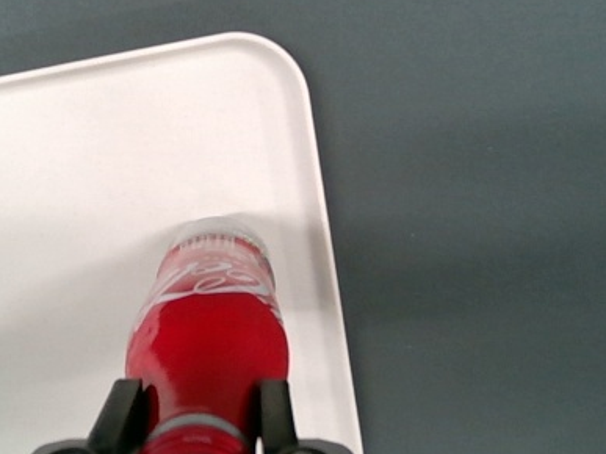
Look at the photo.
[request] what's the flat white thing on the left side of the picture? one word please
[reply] tray
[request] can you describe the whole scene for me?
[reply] a red bottle with white script lettering is between two black gripper fingers at the bottom of the view. it's over a white tray with rounded corners, which sits on a plain dark grey-green surface.
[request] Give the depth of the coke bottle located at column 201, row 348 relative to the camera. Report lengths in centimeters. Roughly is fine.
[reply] 16
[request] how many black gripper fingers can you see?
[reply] two gripper fingers
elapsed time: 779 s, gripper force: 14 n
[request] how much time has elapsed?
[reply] 779 s
